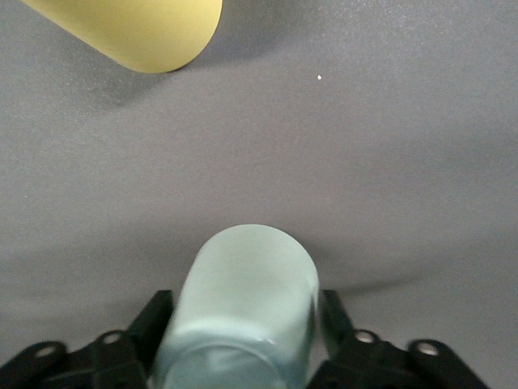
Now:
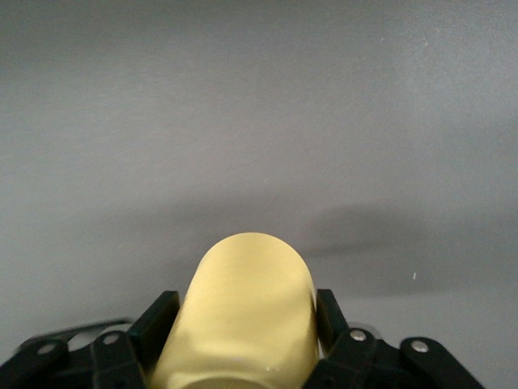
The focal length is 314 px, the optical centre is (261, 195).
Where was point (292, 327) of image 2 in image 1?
moved
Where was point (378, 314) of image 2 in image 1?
[277, 152]
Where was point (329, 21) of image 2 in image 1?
out of view
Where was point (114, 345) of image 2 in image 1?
on the gripper
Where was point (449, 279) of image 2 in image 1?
[375, 75]
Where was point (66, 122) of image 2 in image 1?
out of view
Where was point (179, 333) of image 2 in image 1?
moved
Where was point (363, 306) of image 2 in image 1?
[253, 140]
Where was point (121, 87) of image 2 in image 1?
out of view
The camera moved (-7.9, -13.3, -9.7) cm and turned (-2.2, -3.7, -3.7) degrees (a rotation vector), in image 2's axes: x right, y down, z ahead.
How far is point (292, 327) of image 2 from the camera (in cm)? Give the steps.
In image 1: it moved, so can't triangulate
Estimated depth ≈ 11.5 cm
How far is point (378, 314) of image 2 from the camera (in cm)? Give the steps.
In image 1: (277, 152)
Lens distortion: small
Corrected for the turn = (277, 152) rotated by (2.2, 3.7, 3.7) degrees = (301, 141)
Shift in y = 141 - 314 = -173 px
Pixels from centre = 141 - 195 = -54 px
Depth = (focal length · move down - pixels from centre · move ahead) / shift = (314 · (-13.3) - (-54) · (-9.7)) / (-173) = (-4176.2 - 523.8) / (-173) = -4700 / (-173) = 27.2 cm
